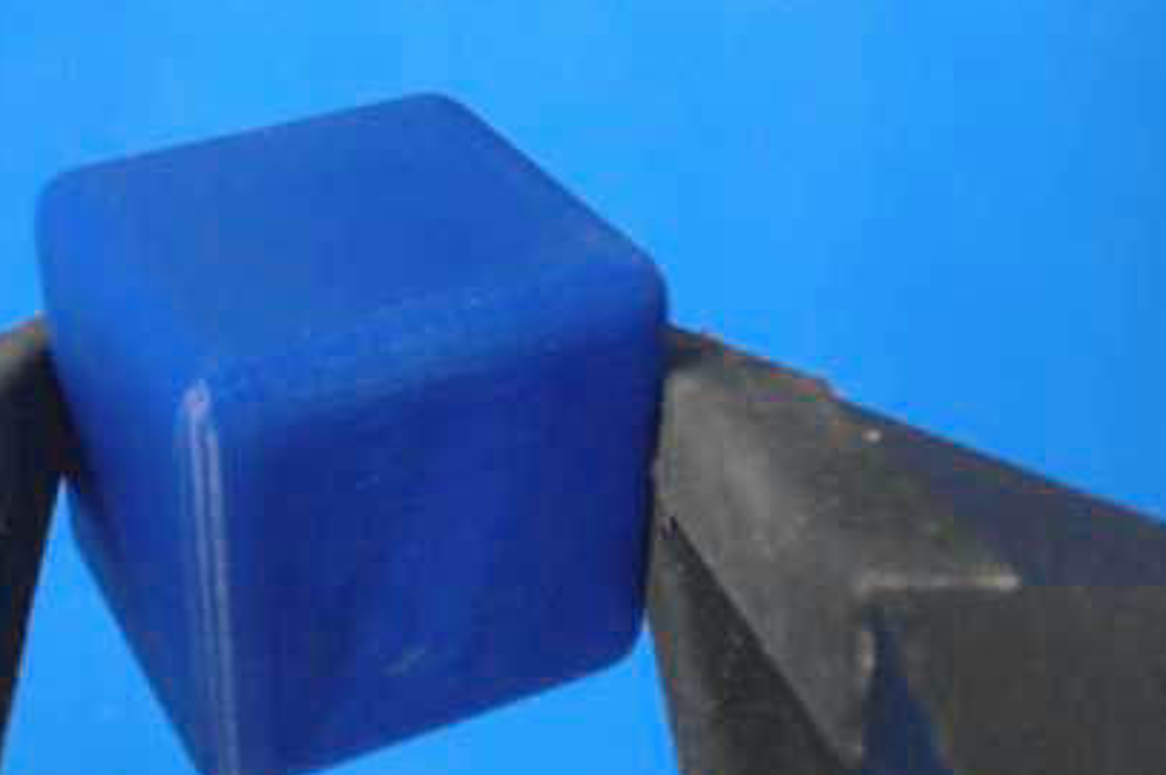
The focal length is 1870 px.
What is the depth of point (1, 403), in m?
0.134
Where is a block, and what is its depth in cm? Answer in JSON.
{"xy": [348, 434], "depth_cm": 12.8}
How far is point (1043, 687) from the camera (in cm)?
8.1
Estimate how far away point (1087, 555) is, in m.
0.095
